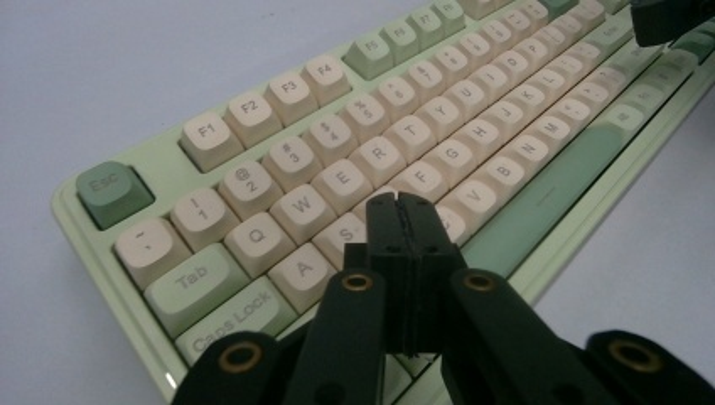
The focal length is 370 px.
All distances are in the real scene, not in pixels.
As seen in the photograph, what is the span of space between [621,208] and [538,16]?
11.5cm

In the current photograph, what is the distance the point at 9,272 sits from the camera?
14.1cm

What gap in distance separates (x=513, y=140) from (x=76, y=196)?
0.171 m

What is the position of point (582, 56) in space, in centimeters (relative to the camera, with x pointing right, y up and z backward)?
(11.9, 7.7, -19.2)

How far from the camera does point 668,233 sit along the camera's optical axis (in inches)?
6.65

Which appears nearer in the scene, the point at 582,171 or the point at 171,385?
the point at 171,385

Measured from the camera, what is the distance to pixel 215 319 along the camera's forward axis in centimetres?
10.8

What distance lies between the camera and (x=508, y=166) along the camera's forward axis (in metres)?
0.147

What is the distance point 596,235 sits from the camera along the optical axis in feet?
0.544

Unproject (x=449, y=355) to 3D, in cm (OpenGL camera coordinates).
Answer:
(1.9, -3.1, -7.4)

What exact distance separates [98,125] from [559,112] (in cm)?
22.6

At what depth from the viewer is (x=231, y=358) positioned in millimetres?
58

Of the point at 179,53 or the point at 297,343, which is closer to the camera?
the point at 297,343

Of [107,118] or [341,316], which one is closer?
[341,316]

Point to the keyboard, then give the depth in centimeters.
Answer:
(354, 144), 14.8 centimeters

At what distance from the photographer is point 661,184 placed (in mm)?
185

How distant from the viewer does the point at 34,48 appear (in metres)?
0.214

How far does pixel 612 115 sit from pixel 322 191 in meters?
0.142
